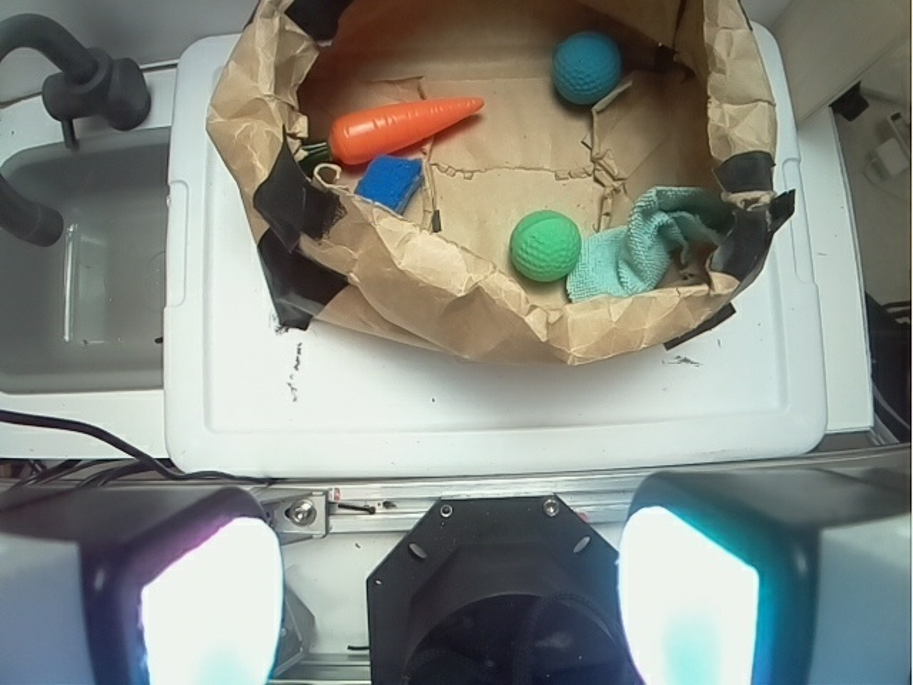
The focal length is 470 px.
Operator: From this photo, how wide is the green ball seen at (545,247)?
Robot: ~4.1 centimetres
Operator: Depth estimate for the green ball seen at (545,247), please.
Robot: ~26.7 centimetres
